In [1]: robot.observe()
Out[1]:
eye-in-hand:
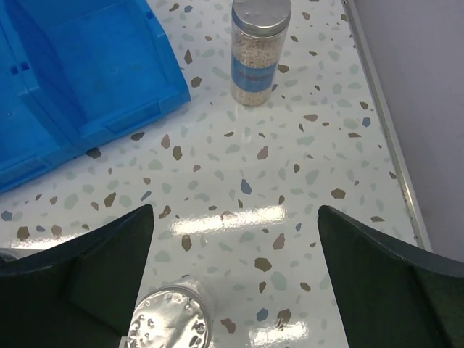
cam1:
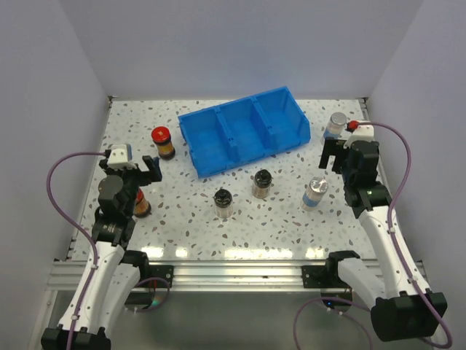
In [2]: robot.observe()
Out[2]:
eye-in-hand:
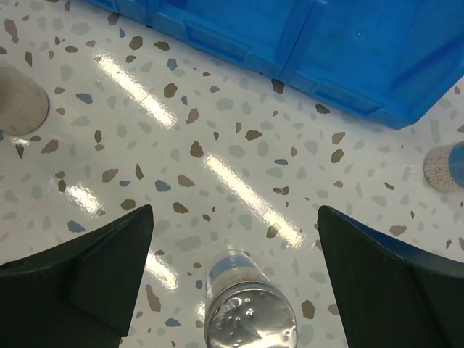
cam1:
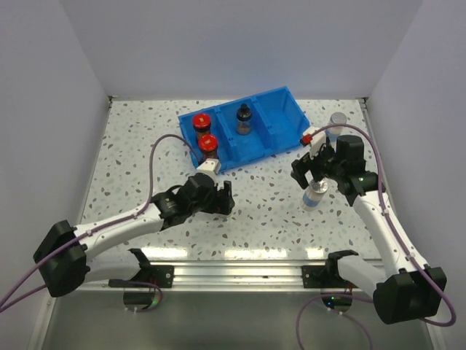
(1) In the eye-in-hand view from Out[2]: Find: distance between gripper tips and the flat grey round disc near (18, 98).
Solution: It's 261 mm.
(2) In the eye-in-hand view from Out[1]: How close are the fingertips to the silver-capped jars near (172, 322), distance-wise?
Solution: About 101 mm straight-line.
